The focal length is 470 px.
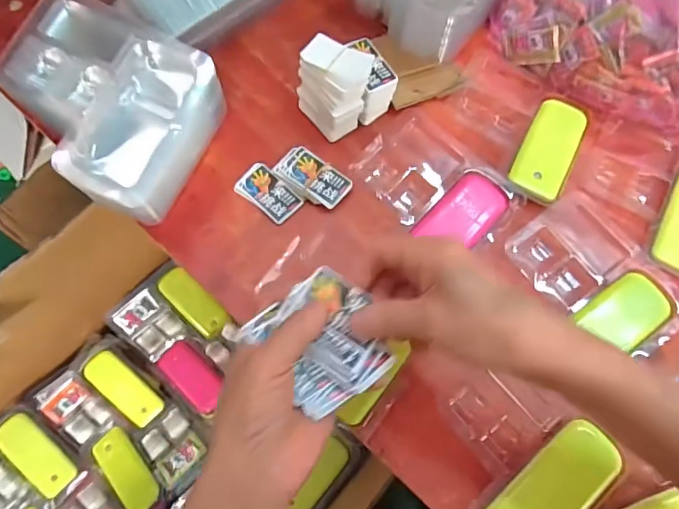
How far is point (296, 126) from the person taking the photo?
1.417 feet

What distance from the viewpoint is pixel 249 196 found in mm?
396

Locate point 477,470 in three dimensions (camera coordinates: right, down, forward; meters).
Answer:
(0.095, 0.149, 0.321)

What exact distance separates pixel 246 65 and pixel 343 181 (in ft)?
0.530

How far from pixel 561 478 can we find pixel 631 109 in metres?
0.313

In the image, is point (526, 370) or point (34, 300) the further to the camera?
point (34, 300)

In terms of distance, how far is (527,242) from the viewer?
383 millimetres

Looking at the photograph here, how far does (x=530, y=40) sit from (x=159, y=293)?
51.6cm

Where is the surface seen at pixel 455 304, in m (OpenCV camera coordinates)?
(0.058, 0.025, 0.233)

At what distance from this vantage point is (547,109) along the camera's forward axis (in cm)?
42.3

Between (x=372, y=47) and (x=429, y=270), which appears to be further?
(x=372, y=47)

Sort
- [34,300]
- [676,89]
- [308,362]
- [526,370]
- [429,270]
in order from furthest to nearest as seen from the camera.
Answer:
[34,300] > [676,89] > [308,362] > [429,270] > [526,370]

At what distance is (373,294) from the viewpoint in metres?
0.281

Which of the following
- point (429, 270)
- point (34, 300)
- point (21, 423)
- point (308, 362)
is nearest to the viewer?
point (429, 270)

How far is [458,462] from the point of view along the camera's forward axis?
0.324m

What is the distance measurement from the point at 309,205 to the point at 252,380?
191 millimetres

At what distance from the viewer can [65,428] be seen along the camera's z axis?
57.2 cm

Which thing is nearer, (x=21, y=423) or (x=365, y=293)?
(x=365, y=293)

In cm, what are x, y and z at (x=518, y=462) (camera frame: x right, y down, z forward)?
(12.5, 14.6, 32.7)

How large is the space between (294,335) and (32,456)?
19.46 inches

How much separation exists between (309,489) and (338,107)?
1.436ft

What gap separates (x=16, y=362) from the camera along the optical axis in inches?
21.14

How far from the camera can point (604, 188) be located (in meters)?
0.410
